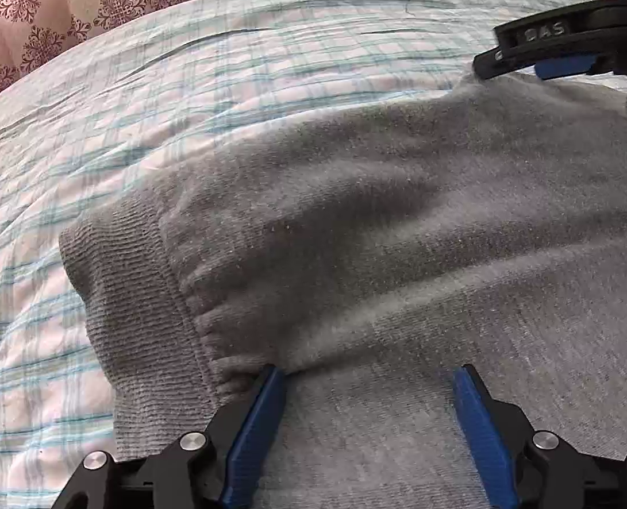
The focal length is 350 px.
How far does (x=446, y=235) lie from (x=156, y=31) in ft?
1.421

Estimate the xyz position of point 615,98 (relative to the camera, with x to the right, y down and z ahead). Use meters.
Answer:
(0.243, -0.141, 0.193)

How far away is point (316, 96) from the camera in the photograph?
227 millimetres

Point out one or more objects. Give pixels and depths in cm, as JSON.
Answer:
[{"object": "checked bed sheet", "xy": [83, 138], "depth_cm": 24.8}, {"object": "ribbed cuff", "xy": [135, 310], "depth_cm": 10.4}]

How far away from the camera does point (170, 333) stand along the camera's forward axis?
0.346 feet

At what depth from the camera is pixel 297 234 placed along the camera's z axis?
11.6cm

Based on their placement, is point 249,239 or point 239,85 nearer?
point 249,239

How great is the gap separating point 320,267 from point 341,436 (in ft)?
0.184

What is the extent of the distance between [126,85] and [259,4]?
0.621ft

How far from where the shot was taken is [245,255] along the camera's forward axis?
0.360ft

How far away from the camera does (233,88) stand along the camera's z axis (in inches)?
9.92

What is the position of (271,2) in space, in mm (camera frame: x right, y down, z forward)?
(-64, -311, 355)

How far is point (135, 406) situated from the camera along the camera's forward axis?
3.85 inches

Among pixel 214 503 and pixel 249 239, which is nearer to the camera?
pixel 214 503

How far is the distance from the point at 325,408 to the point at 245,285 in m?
0.047

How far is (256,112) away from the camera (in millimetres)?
222

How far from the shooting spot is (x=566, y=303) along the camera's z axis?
11.6cm

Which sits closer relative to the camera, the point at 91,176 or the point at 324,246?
the point at 324,246
